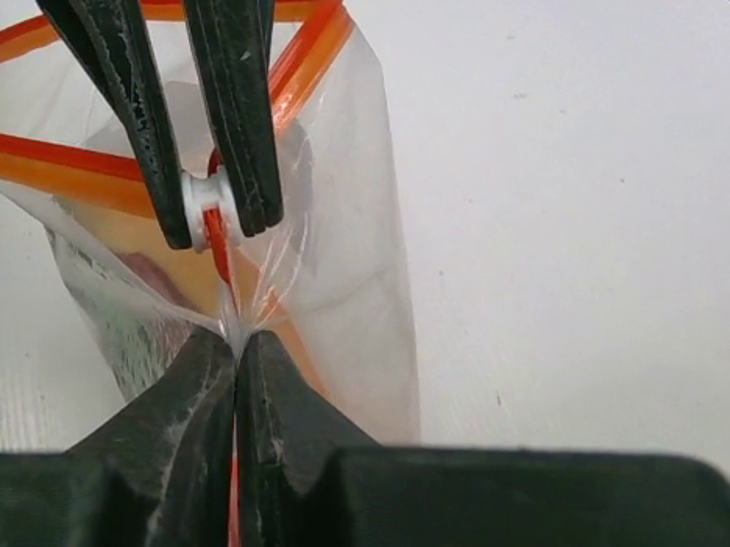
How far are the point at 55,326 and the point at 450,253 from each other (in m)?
0.263

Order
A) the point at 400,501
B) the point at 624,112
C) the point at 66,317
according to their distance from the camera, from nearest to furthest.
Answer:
1. the point at 400,501
2. the point at 66,317
3. the point at 624,112

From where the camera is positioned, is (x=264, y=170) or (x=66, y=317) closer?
(x=264, y=170)

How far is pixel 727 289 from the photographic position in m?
0.506

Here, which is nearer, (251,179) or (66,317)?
(251,179)

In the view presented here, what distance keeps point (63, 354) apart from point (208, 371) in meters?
0.314

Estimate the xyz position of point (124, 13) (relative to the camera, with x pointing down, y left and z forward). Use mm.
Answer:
(-43, 39, 104)

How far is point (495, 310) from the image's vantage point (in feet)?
1.499

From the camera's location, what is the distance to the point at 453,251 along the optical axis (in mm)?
476

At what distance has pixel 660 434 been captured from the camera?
436mm

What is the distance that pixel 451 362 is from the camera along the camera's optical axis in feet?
1.412

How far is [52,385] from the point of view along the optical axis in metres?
0.365

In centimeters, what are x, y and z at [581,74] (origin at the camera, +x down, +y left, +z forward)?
(-16.9, -17.9, 60.3)

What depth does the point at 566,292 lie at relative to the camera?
47.7 cm

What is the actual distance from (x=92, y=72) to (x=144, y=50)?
15mm

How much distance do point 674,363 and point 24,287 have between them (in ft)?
1.358

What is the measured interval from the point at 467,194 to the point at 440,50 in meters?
0.154

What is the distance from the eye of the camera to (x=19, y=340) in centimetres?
37.5

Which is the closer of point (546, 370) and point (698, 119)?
point (546, 370)

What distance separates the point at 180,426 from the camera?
0.084 metres

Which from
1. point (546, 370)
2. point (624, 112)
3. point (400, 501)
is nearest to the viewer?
point (400, 501)

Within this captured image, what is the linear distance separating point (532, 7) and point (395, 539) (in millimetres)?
676

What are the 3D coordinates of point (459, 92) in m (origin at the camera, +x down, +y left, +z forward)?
(-0.147, -0.074, 0.562)
